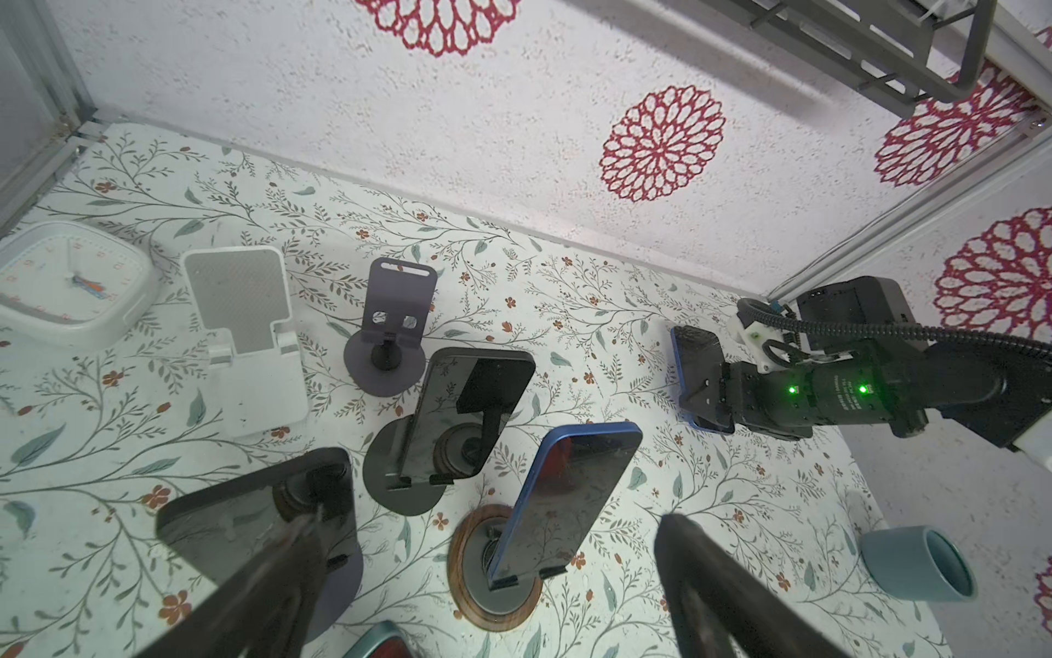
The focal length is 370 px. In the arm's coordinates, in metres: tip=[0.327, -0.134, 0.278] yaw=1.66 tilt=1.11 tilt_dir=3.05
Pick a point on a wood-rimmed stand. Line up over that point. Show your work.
Wood-rimmed stand: pixel (473, 593)
Going straight down, the gripper lands at: (386, 577)
Offset right in the image ≈ 0.070 m
Offset up in the image ≈ -0.010 m
Image right, in the arm's axes = (cos(yaw), sin(yaw)) = (cos(1.66), sin(1.66)) = (-0.089, 0.996)
Image up, in the arm's axes = (-sin(yaw), cos(yaw)) = (-0.996, -0.089)
Move = offset right * image right + offset up * image up = 0.070 * (-0.089, 0.996) + (-0.010) * (-0.996, -0.089) = (0.004, 0.071) m
Goal = tip + move = (0.327, -0.134) + (0.004, 0.071) = (0.331, -0.063) m
Length of the move = sqrt(0.004^2 + 0.071^2) = 0.071 m
Lined up before the move (within 0.02 m)? 0.071 >= 0.02, so no
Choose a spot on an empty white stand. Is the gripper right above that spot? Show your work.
Empty white stand: pixel (240, 302)
Going straight down, the gripper lands at: (386, 577)
Offset right in the image ≈ -0.149 m
Offset up in the image ≈ 0.165 m
Image right, in the arm's axes = (cos(yaw), sin(yaw)) = (cos(1.66), sin(1.66)) = (-0.089, 0.996)
Image up, in the arm's axes = (-sin(yaw), cos(yaw)) = (-0.996, -0.089)
Move = offset right * image right + offset up * image up = -0.149 * (-0.089, 0.996) + 0.165 * (-0.996, -0.089) = (-0.151, -0.163) m
Goal = tip + move = (0.327, -0.134) + (-0.151, -0.163) = (0.176, -0.297) m
Length of the move = sqrt((-0.151)^2 + (-0.163)^2) = 0.222 m
Lined up (within 0.02 m)? 0.222 >= 0.02, so no
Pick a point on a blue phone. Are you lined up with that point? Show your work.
Blue phone: pixel (569, 495)
Going straight down, the gripper lands at: (386, 577)
Offset right in the image ≈ 0.092 m
Offset up in the image ≈ 0.038 m
Image right, in the arm's axes = (cos(yaw), sin(yaw)) = (cos(1.66), sin(1.66)) = (-0.089, 0.996)
Image up, in the arm's axes = (-sin(yaw), cos(yaw)) = (-0.996, -0.089)
Move = offset right * image right + offset up * image up = 0.092 * (-0.089, 0.996) + 0.038 * (-0.996, -0.089) = (-0.046, 0.088) m
Goal = tip + move = (0.327, -0.134) + (-0.046, 0.088) = (0.281, -0.046) m
Length of the move = sqrt((-0.046)^2 + 0.088^2) = 0.099 m
Lined up (within 0.02 m)? 0.099 >= 0.02, so no
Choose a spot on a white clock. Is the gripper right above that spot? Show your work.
White clock: pixel (68, 282)
Going straight down, the gripper lands at: (386, 577)
Offset right in the image ≈ -0.292 m
Offset up in the image ≈ 0.187 m
Image right, in the arm's axes = (cos(yaw), sin(yaw)) = (cos(1.66), sin(1.66)) = (-0.089, 0.996)
Image up, in the arm's axes = (-sin(yaw), cos(yaw)) = (-0.996, -0.089)
Move = offset right * image right + offset up * image up = -0.292 * (-0.089, 0.996) + 0.187 * (-0.996, -0.089) = (-0.160, -0.307) m
Goal = tip + move = (0.327, -0.134) + (-0.160, -0.307) = (0.167, -0.441) m
Length of the move = sqrt((-0.160)^2 + (-0.307)^2) = 0.346 m
Lined up (within 0.02 m)? 0.346 >= 0.02, so no
